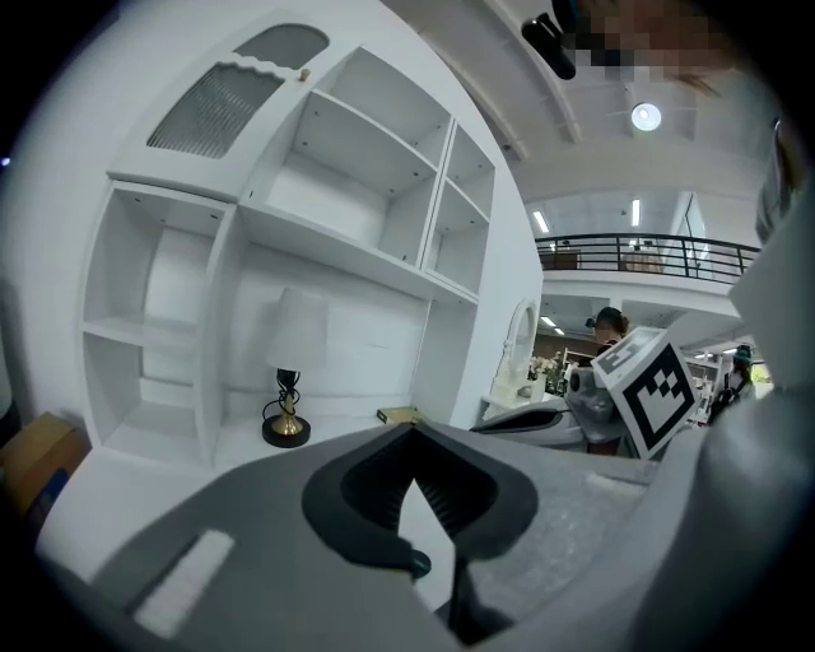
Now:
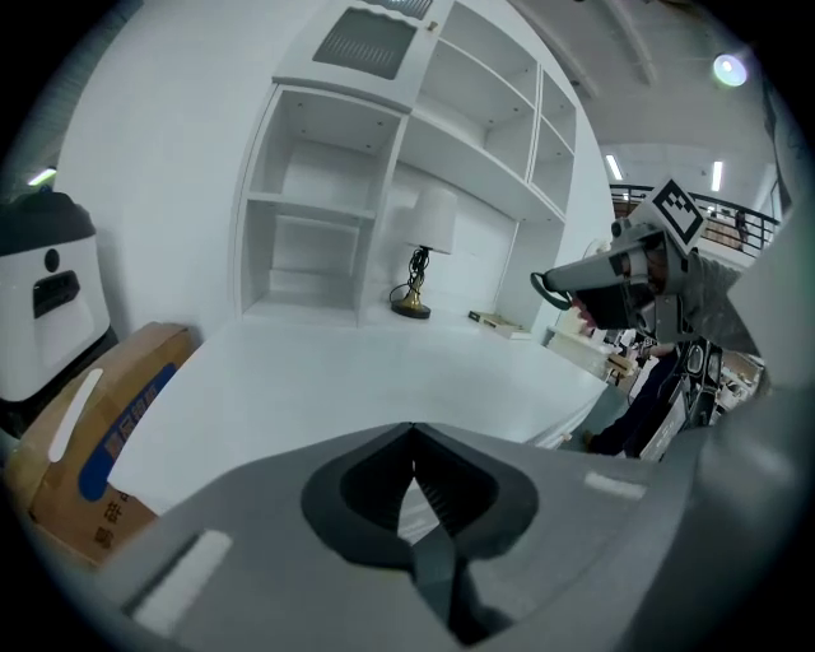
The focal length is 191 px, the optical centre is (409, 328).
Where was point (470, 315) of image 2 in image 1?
[378, 414]
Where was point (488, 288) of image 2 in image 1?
[400, 378]
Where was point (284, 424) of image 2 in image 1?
out of view
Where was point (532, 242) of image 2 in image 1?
[444, 326]
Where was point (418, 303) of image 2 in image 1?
[291, 426]
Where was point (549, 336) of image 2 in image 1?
[483, 408]
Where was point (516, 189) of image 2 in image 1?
[409, 276]
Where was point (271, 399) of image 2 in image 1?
out of view
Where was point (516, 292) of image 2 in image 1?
[430, 382]
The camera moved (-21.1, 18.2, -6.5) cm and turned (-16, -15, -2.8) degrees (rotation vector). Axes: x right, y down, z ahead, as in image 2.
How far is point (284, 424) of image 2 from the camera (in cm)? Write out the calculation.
Match in image 1: out of view, so can't triangulate
Estimated depth: about 15.9 cm
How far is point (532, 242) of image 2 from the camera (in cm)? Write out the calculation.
Match in image 1: (444, 326)
Lens distortion: too large to triangulate
Estimated depth: about 71.5 cm
